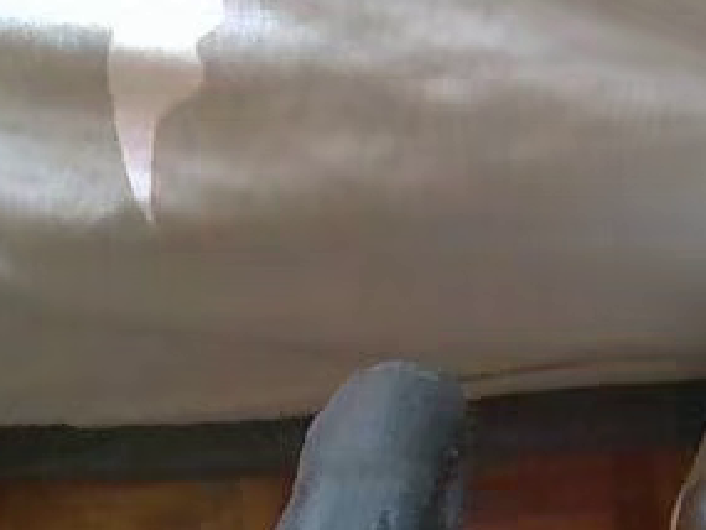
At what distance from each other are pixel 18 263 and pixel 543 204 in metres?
0.106

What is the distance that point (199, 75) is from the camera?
0.185m

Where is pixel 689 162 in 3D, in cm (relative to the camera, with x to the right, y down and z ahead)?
(6.1, -1.9, 17.7)

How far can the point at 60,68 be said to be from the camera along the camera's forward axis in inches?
7.51

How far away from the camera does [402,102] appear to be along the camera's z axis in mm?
180

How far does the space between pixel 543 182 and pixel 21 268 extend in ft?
0.351

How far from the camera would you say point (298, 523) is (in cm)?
7.1

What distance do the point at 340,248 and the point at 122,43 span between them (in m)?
0.054

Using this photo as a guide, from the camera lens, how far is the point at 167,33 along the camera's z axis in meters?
0.184

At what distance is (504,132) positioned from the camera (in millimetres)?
178

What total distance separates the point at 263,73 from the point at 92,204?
4.5 cm

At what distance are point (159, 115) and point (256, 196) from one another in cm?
2.2

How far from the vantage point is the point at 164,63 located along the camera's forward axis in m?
0.186

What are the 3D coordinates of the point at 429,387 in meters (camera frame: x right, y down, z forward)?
(0.007, 0.012, 0.094)

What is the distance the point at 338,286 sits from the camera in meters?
0.214

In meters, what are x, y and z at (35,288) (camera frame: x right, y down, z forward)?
(-0.064, 0.006, 0.220)

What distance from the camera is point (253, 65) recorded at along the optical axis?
18.2cm

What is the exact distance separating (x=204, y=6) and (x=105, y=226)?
49 millimetres
